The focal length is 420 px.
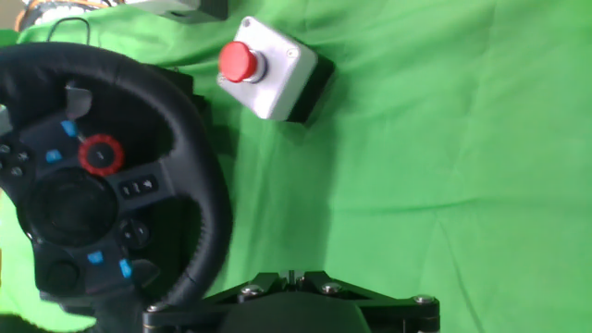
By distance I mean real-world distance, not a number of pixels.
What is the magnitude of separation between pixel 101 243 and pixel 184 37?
263mm

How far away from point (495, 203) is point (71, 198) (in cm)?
35.4

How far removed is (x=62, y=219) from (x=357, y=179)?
0.264 metres

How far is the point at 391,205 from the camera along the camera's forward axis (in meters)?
0.381

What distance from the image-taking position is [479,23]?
0.339m

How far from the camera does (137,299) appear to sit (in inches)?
14.87

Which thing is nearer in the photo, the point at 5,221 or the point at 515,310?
the point at 515,310

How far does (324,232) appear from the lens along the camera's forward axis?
41.9cm

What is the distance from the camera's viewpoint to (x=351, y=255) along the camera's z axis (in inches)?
15.90

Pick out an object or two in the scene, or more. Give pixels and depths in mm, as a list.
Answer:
- red round button (238,62): 351 mm

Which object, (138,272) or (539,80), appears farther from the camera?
(138,272)

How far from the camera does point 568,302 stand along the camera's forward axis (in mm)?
312

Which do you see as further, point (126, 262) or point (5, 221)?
point (5, 221)

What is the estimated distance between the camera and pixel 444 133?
0.356 metres

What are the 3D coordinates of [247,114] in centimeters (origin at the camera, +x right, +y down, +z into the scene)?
(-5.8, -5.4, 46.7)

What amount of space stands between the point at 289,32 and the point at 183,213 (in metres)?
0.236

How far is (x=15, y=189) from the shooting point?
354 millimetres

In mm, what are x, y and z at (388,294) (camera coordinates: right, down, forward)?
(83, 121, 385)
